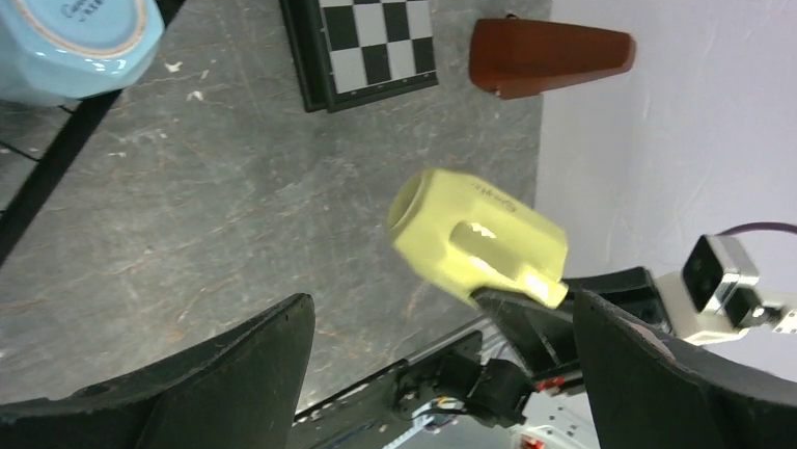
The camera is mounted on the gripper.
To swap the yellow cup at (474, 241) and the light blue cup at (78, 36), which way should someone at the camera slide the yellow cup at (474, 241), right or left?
left
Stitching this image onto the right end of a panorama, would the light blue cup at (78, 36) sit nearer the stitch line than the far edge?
yes
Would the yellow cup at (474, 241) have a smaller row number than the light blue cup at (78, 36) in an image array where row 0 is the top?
no
